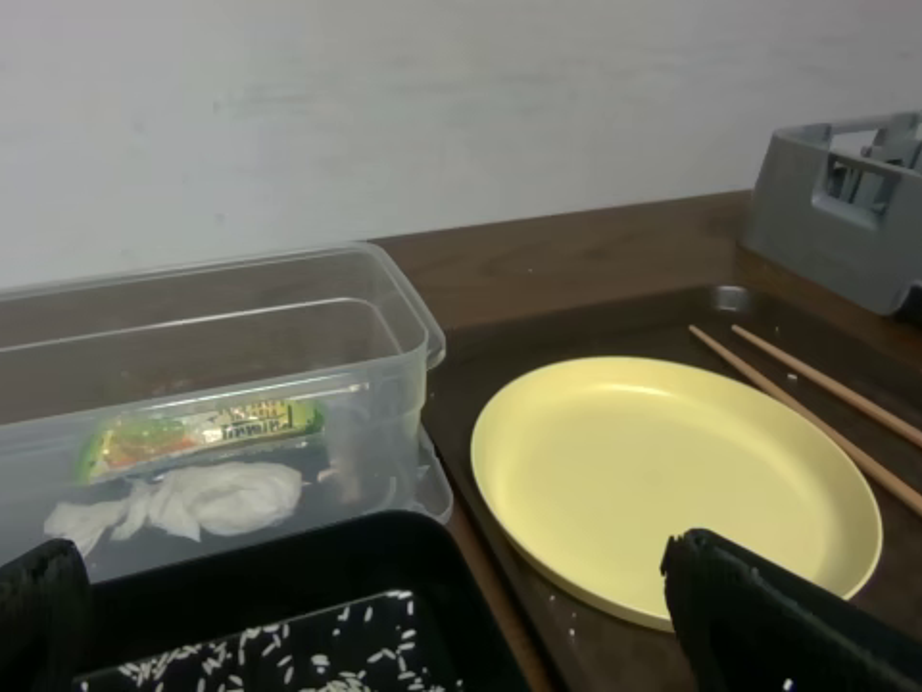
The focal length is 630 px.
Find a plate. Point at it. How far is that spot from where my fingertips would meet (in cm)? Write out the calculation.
Where the fingertips would meet: pixel (365, 568), depth: about 9.5 cm
Plate: pixel (632, 450), depth: about 34.3 cm
Ahead = object depth - fingertip depth = 34.3 - 9.5 = 24.8 cm
Right of the fingertips: about 14.5 cm
Down from the fingertips: about 2.3 cm
Total distance = sqrt(ahead^2 + right^2 + down^2) = sqrt(24.8^2 + 14.5^2 + 2.3^2) = 28.8 cm
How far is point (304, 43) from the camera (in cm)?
52.5
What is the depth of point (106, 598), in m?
0.239
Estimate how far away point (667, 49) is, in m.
0.600
